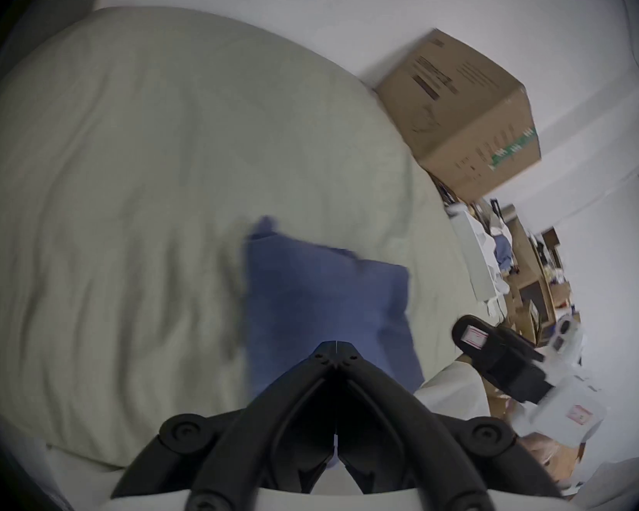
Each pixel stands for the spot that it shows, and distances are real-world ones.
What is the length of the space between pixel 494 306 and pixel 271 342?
767mm

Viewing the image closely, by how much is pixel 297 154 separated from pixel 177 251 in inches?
9.05

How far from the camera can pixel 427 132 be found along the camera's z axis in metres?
0.649

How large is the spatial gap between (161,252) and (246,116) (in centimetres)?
24.8

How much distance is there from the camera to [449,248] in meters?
0.515

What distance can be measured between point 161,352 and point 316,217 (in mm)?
229

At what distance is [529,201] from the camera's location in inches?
67.28

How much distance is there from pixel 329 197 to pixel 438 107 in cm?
68.2

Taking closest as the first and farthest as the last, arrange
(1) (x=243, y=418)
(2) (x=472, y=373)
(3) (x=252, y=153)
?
(1) (x=243, y=418) → (3) (x=252, y=153) → (2) (x=472, y=373)

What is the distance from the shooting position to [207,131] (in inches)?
9.24

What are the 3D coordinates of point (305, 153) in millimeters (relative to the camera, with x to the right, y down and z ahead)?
(-25, -163, 326)

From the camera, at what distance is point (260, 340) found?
0.179 meters

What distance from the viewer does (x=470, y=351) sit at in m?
0.191

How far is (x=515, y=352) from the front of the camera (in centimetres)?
16.2

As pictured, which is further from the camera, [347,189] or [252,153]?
[347,189]

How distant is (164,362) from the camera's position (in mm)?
128

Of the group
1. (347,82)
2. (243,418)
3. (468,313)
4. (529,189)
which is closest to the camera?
(243,418)

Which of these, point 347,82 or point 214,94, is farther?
point 347,82

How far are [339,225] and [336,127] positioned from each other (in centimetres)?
27.0

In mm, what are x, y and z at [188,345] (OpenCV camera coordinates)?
(-104, 70, 145)

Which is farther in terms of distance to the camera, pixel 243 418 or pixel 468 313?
pixel 468 313

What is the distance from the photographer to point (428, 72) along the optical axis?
0.622 m

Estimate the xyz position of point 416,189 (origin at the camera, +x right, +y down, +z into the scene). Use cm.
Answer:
(25.9, -17.8, 53.6)
